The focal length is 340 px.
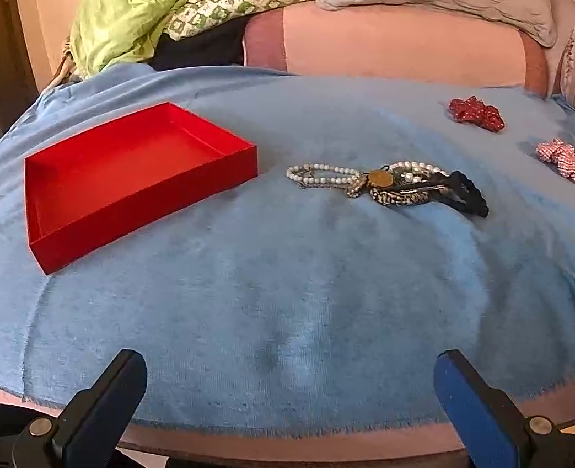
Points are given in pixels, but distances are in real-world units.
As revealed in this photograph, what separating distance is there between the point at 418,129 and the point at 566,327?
0.345 m

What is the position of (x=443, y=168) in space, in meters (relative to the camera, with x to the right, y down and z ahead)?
(0.184, -0.079, 0.367)

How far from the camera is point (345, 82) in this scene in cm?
64.1

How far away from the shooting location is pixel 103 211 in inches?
10.15

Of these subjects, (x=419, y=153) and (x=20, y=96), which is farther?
(x=20, y=96)

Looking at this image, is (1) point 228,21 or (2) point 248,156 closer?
(2) point 248,156

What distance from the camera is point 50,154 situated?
0.384m

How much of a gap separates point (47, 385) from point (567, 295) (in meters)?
0.415

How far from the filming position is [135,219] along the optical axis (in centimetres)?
28.5

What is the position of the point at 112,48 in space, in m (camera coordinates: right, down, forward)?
(-0.427, -0.460, 0.658)

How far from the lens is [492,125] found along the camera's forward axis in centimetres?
45.2

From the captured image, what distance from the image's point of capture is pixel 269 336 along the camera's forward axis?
8.19 inches

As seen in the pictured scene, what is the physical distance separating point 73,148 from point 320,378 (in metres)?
0.445

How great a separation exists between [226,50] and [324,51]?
9.77 inches

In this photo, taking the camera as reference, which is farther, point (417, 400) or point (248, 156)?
point (248, 156)

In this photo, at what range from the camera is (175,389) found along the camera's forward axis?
184mm

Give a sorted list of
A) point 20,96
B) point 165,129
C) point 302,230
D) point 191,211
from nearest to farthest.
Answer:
point 302,230 < point 191,211 < point 165,129 < point 20,96

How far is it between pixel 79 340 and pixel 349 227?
233 mm

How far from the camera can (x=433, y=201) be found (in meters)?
0.295

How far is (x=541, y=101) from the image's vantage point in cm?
62.3

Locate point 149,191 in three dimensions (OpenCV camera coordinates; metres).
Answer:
(-0.122, -0.039, 0.281)

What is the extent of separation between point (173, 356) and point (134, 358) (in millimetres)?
112

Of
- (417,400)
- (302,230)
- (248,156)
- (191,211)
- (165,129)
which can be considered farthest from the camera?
(165,129)
